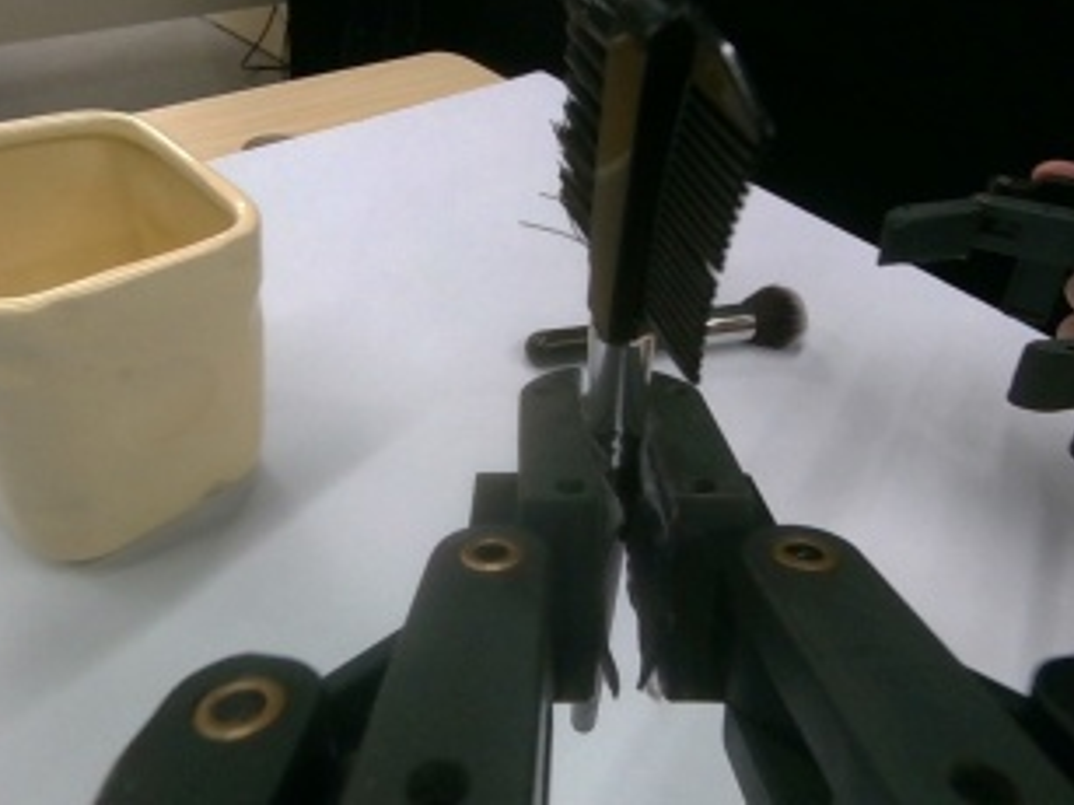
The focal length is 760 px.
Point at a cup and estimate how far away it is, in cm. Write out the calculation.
Location: (54, 239)
Edges: (9, 124), (181, 519)
Apparent size = sqrt((181 - 9)^2 + (519 - 124)^2) = 431 px
True size ≈ 12.9 cm
Distance from the camera = focal length * true size / apparent size = 760 * 12.9 / 431 = 22.7 cm
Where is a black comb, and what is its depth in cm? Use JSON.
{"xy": [662, 131], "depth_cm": 7.2}
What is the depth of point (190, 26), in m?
1.802
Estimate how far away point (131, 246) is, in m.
0.261
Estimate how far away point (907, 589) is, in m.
0.313
